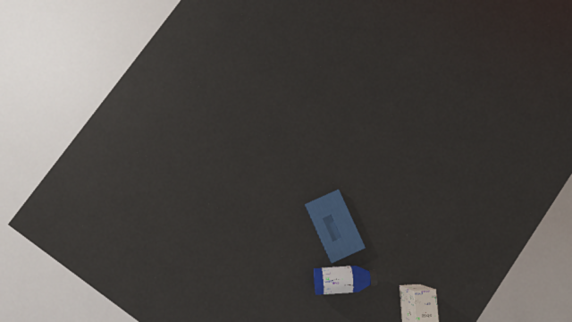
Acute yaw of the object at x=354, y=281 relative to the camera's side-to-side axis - 4 degrees
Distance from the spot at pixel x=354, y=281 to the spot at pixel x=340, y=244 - 8.0 centimetres
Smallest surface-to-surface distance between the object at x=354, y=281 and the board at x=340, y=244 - 0.9 centimetres
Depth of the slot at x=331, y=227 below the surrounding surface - 0.8 centimetres
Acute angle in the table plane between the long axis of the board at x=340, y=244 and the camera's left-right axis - 66 degrees
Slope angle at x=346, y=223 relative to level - 0 degrees
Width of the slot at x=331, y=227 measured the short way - 1.9 centimetres
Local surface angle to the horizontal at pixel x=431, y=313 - 0 degrees
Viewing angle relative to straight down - 8 degrees
